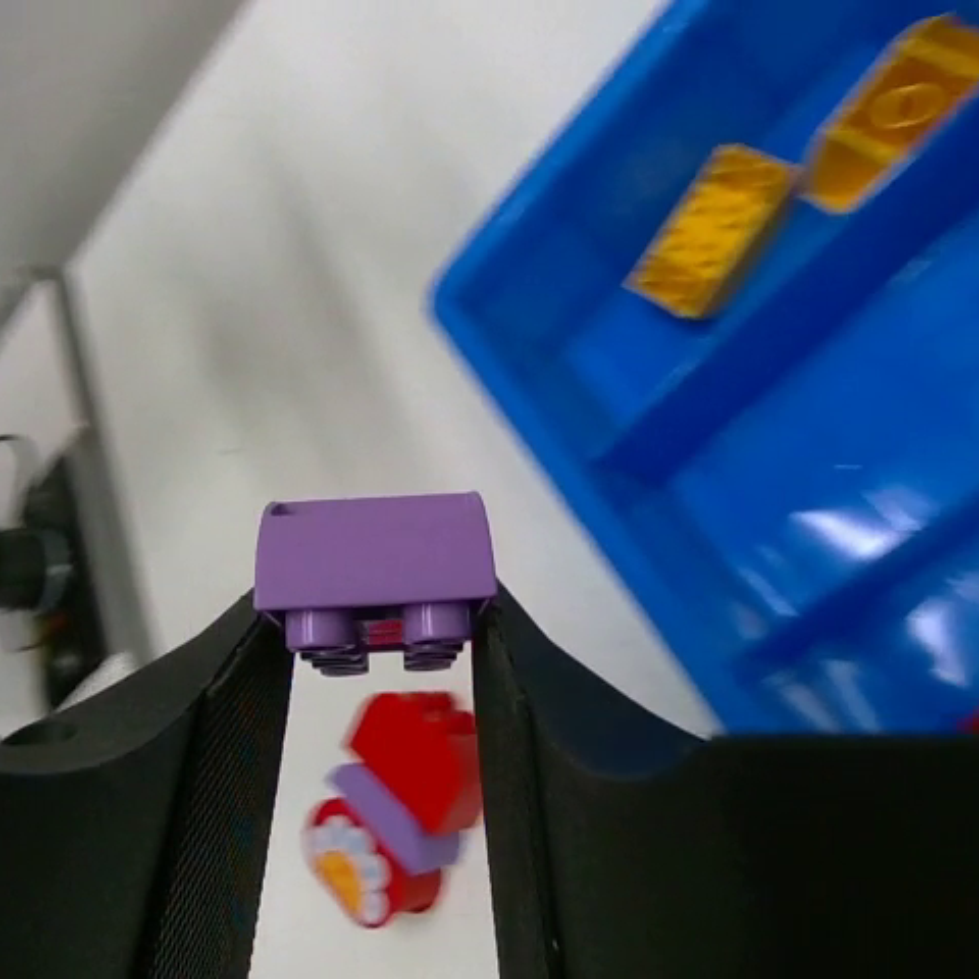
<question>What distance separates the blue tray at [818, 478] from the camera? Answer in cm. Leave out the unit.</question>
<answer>28</answer>
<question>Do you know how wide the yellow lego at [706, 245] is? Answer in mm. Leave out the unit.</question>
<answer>36</answer>
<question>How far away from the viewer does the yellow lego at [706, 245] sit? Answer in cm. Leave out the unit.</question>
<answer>30</answer>
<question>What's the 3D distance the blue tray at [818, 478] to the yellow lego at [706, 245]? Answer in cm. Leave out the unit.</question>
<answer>10</answer>
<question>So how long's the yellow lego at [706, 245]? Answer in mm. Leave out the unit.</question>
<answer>64</answer>
